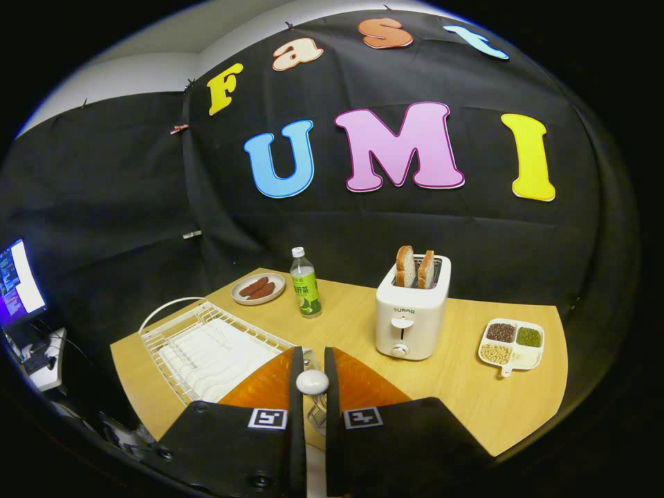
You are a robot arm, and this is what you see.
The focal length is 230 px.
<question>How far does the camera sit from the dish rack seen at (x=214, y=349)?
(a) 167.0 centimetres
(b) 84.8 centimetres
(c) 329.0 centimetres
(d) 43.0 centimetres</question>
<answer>(d)</answer>
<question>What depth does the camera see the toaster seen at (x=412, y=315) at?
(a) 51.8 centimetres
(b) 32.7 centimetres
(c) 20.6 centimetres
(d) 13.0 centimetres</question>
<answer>(b)</answer>
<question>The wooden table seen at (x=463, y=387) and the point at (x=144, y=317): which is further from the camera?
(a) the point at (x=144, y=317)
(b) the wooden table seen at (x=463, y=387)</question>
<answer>(a)</answer>
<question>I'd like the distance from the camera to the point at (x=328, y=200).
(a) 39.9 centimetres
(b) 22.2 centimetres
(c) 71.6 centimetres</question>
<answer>(c)</answer>
